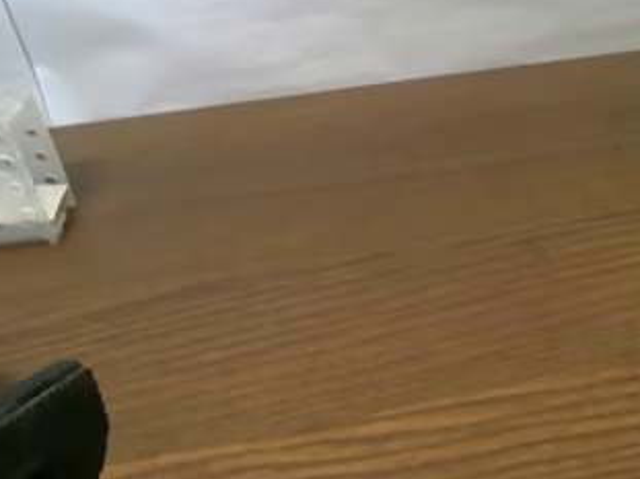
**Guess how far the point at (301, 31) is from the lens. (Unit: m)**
0.594m

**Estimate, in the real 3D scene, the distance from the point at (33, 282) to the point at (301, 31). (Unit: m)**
0.303m

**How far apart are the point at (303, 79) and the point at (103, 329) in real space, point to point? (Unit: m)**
0.319m

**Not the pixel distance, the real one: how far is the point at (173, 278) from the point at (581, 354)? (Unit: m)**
0.238m

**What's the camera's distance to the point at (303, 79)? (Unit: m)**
0.620m

